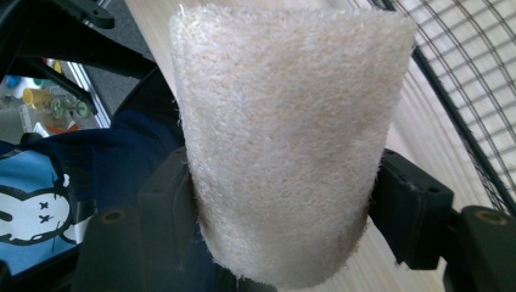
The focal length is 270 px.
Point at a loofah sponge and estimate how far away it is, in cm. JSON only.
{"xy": [289, 74], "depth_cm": 5.2}
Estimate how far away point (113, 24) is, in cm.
20.5
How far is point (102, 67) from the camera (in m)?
0.47
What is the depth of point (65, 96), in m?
1.33
